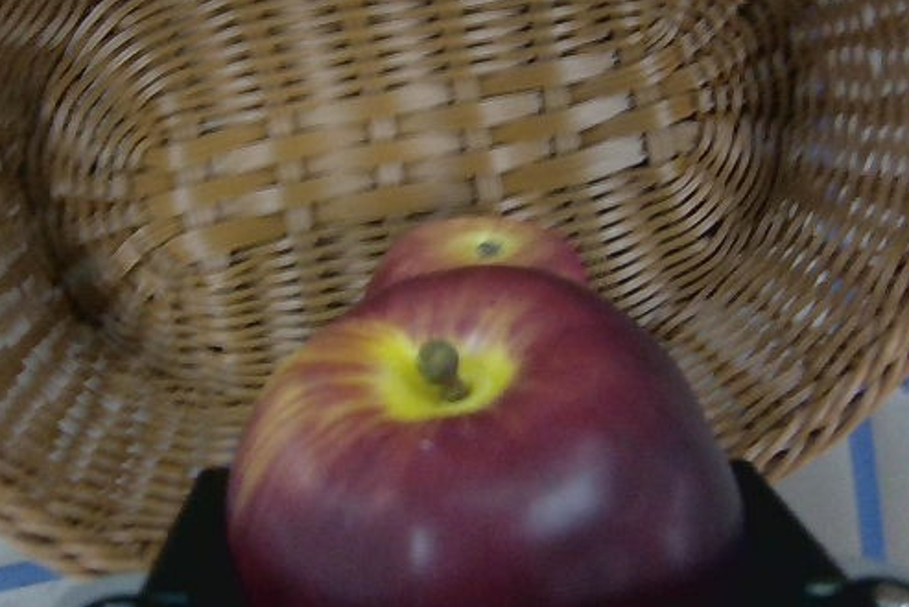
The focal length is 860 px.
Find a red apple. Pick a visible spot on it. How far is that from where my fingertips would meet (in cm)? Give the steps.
Where the fingertips would meet: pixel (470, 491), depth ≈ 16.0 cm
Red apple: pixel (537, 482), depth ≈ 11.1 cm
Forward = object depth - fingertip depth = 11.1 - 16.0 = -4.9 cm
Right of the fingertips ≈ 0.5 cm
Down from the fingertips ≈ -1.9 cm
Distance = √(forward² + right² + down²) = √((-4.9)² + 0.5² + (-1.9)²) = 5.3 cm
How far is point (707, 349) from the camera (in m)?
0.307
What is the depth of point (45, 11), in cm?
28.1
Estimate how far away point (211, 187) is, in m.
0.302
